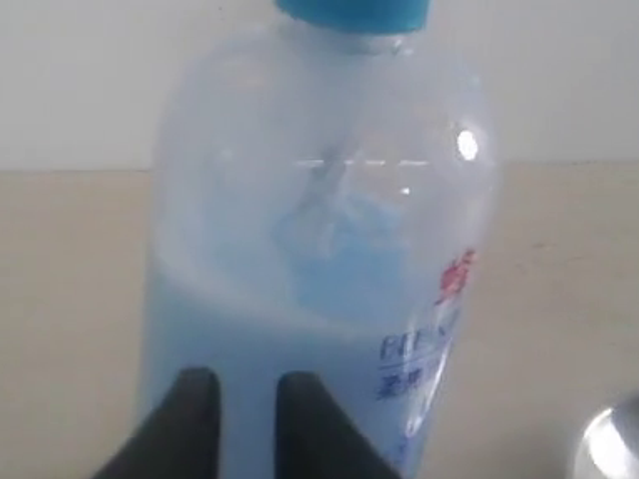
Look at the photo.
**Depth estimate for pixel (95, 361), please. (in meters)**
0.380m

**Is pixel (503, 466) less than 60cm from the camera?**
Yep

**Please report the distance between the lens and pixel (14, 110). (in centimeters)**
50.4cm

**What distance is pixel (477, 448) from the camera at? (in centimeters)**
35.8cm

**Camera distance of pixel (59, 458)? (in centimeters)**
32.4cm

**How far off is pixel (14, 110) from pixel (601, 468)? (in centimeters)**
38.5cm

